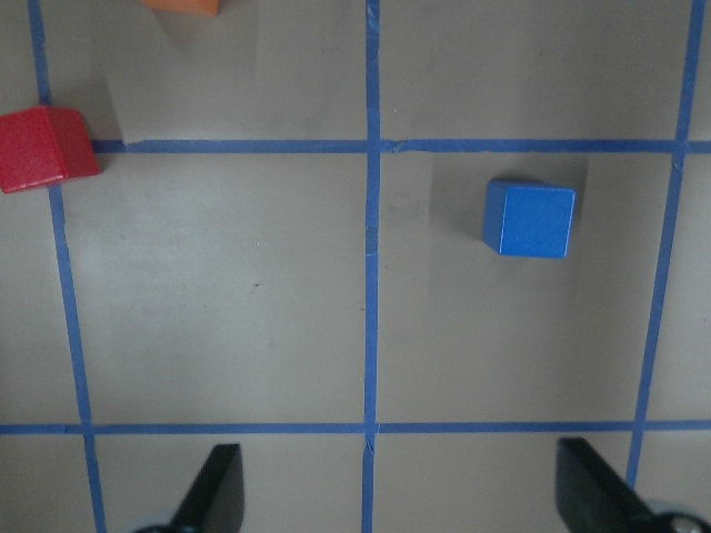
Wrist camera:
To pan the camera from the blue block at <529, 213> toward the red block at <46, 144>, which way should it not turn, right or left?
right

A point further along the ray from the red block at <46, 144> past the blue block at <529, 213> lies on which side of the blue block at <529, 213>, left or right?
right

